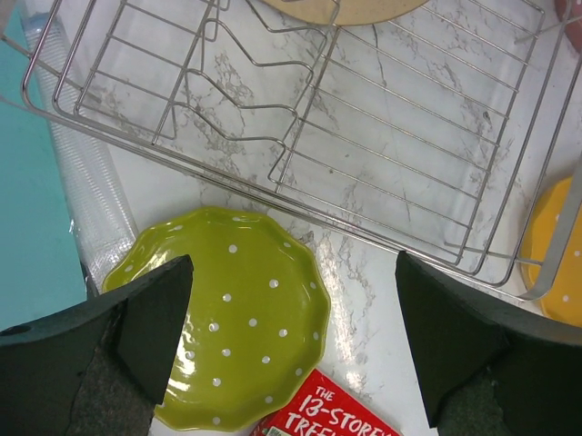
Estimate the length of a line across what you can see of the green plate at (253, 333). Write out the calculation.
Real size ≈ 19.0 cm
Edges: (184, 215), (267, 413)
Apparent size = √((267 − 184)² + (413 − 215)²) = 215 px
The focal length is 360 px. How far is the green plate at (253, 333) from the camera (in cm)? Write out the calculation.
Depth = focal length × real size ÷ apparent size = 360 × 19.0 ÷ 215 = 31.8 cm
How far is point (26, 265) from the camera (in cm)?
28.5
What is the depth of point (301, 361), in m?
0.327
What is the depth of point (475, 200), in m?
0.378
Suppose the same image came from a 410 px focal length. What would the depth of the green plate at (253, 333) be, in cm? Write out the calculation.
Depth = focal length × real size ÷ apparent size = 410 × 19.0 ÷ 215 = 36.2 cm
